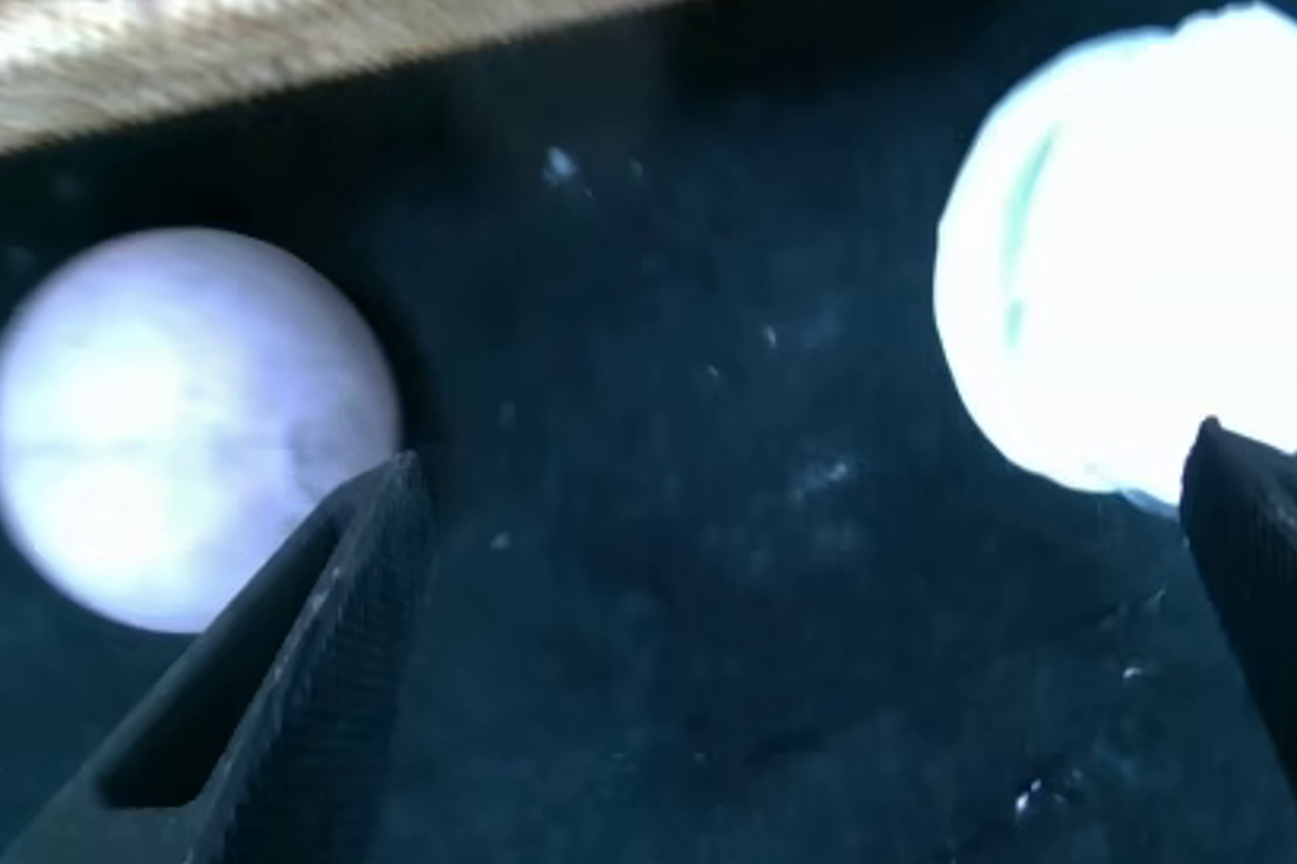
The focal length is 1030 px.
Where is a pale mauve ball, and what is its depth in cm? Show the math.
Pixel: (191, 400)
Edge pixels: (24, 549), (315, 277)
Apparent span = sqrt((315 - 24)^2 + (549 - 277)^2) = 398 px
Real span ≈ 6.4 cm
Depth = focal length * real span / apparent span = 1030 * 6.4 / 398 = 16.6 cm
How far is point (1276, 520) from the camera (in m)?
0.102
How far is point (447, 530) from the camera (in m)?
0.220
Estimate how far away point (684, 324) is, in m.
0.221
